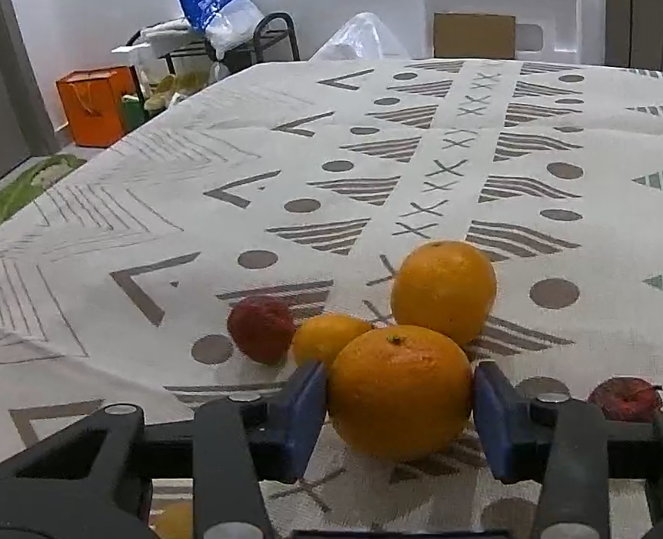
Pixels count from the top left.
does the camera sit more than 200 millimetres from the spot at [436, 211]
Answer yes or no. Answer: yes
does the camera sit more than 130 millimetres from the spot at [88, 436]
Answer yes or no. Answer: no
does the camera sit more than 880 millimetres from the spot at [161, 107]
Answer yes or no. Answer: yes
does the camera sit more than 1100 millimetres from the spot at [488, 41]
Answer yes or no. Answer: yes
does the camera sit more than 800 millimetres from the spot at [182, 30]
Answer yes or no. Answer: yes
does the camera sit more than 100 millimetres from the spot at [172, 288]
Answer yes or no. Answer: yes
